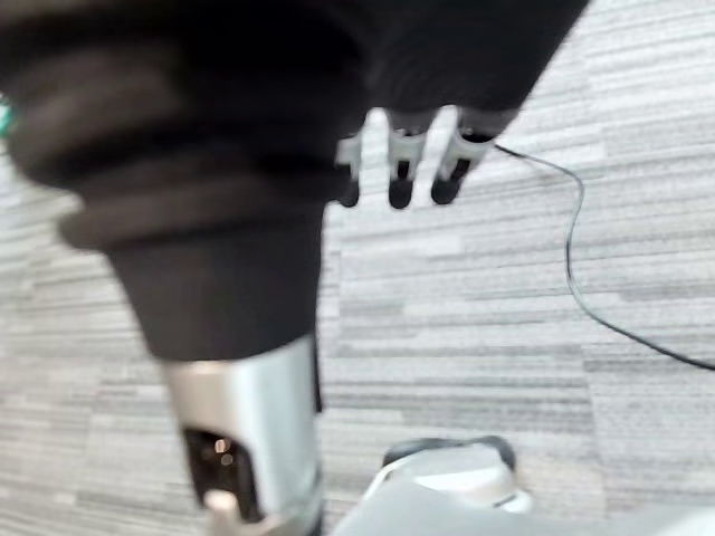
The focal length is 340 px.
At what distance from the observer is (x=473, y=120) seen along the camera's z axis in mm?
83

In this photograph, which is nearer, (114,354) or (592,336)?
(592,336)

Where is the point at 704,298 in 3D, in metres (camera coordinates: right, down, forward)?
(0.478, 0.024, 0.445)

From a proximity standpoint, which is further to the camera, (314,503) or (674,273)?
(674,273)

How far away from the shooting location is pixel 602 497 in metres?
0.422

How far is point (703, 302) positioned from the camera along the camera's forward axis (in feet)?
1.460

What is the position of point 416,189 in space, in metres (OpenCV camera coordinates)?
(0.126, -0.171, 0.626)

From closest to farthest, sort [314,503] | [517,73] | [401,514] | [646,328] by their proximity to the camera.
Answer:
[517,73] → [314,503] → [401,514] → [646,328]

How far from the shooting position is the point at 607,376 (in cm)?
45.9

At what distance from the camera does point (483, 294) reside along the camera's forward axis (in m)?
0.534

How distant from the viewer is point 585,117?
0.555 metres

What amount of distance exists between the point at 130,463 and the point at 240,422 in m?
0.774

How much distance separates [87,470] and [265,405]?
2.888ft

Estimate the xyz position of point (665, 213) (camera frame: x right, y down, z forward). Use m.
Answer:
(0.459, -0.098, 0.484)

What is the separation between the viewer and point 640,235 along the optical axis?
488mm

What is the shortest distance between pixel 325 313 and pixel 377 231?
17.8cm

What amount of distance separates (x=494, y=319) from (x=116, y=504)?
2.519ft

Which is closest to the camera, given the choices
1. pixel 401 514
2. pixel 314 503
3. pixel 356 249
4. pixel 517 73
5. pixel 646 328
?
pixel 517 73

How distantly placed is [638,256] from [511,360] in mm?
234

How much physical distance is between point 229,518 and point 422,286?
508 millimetres

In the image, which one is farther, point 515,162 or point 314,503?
point 515,162

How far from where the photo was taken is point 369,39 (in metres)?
0.046

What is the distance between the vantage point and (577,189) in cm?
53.0
